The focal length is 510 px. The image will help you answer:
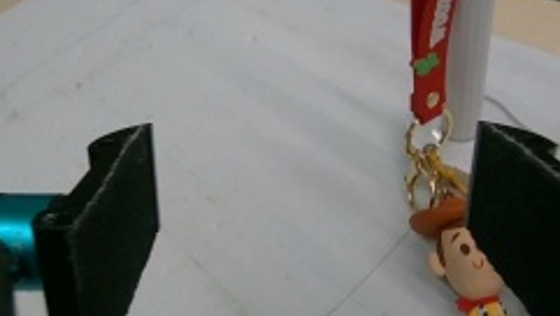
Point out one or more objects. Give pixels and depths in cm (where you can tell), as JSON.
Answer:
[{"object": "white stand", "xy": [484, 1], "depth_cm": 20.7}, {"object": "gold rings", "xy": [428, 166]}, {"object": "keychain", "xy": [447, 210], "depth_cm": 22.3}]

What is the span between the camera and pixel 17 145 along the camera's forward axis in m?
0.360

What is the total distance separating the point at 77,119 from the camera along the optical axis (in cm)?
36.4

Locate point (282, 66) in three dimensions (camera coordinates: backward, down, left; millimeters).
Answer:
(-356, -65, -1)

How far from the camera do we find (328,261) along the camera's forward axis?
251mm

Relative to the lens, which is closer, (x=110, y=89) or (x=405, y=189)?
(x=405, y=189)

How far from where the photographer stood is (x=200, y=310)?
24.7 cm

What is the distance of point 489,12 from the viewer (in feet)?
0.700

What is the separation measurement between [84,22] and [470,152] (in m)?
0.363

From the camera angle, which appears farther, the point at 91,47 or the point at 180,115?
the point at 91,47

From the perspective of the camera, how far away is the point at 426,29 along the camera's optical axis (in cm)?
20.6

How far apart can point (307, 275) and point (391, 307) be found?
0.137 ft

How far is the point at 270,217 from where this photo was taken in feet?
0.900

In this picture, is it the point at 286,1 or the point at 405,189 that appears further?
the point at 286,1

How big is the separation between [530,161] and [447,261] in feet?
0.483

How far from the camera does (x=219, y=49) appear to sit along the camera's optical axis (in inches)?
15.16

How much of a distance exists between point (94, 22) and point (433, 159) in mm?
344

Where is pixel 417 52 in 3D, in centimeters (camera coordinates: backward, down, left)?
(-21.3, -4.5, -5.7)
